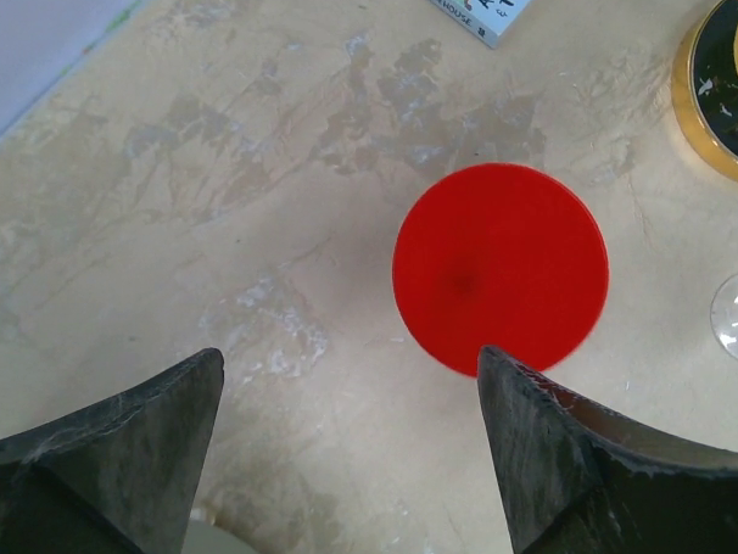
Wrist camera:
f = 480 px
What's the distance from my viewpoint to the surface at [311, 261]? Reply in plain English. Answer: In this image, the depth of the surface at [311, 261] is roughly 350 millimeters.
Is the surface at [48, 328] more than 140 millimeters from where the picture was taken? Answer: yes
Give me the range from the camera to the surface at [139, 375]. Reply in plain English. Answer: As far as I can tell, the surface at [139, 375] is 349 millimeters from the camera.
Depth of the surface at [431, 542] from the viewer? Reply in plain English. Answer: The surface at [431, 542] sits 333 millimeters from the camera.
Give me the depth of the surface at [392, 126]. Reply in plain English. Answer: Seen from the camera, the surface at [392, 126] lies at a depth of 355 millimeters.
